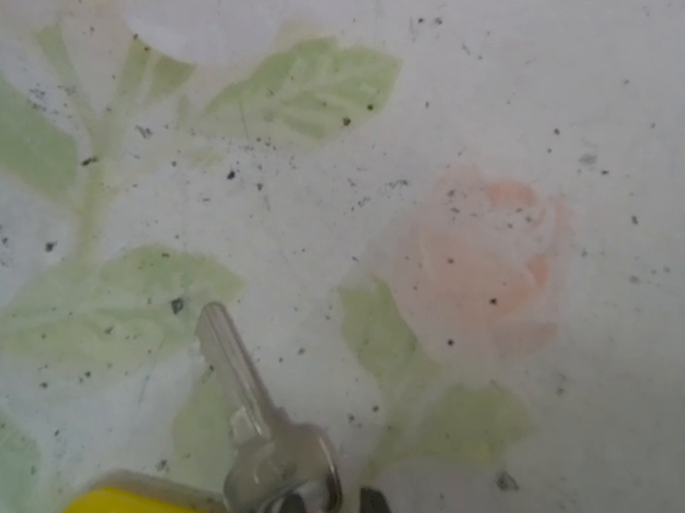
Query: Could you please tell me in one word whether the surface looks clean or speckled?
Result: Speckled
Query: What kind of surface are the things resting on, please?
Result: A pale, floral-patterned surface
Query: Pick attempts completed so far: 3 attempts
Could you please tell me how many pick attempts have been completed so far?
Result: 3 attempts
Query: At what distance from the camera does pixel (337, 119) appear? Tell me briefly.
Result: Somewhere near 0.132 meters.
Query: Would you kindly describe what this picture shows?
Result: A silver metal key lies beside a partly visible yellow object on a pale, dark-flecked surface with a faded pattern of a pink rose and green leaves.
Query: distance camera the key at pixel (250, 405)
Tell me briefly.
Result: It's roughly 0.117 meters from the lens.
